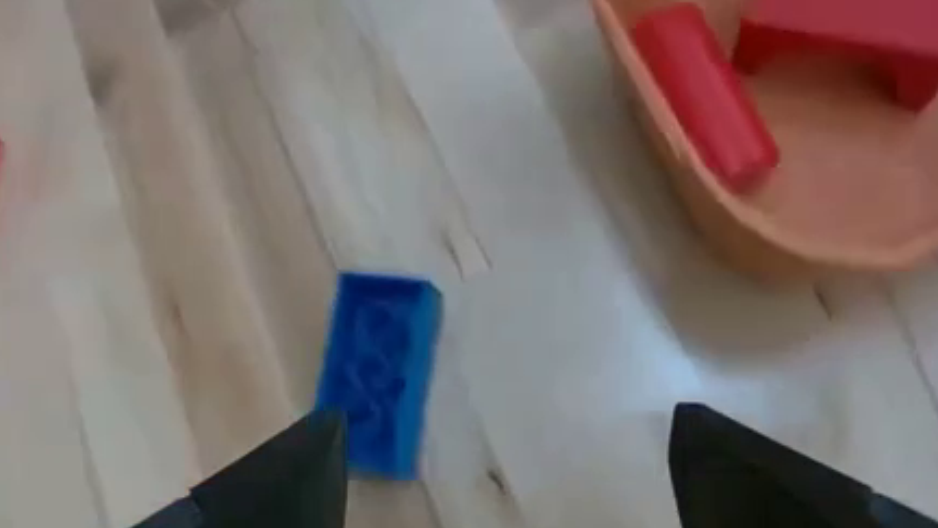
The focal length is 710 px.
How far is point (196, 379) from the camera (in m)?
0.273
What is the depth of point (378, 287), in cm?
23.7
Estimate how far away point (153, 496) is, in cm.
26.7
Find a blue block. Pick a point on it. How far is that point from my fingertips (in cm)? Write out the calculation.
Where the fingertips would meet: pixel (505, 439), depth ≈ 10.9 cm
Blue block: pixel (387, 313), depth ≈ 23.5 cm
Forward = object depth − fingertip depth = 23.5 − 10.9 = 12.6 cm
Right of the fingertips ≈ -2.7 cm
Down from the fingertips ≈ -2.0 cm
Total distance = √(forward² + right² + down²) = √(12.6² + (-2.7)² + (-2.0)²) = 13.0 cm
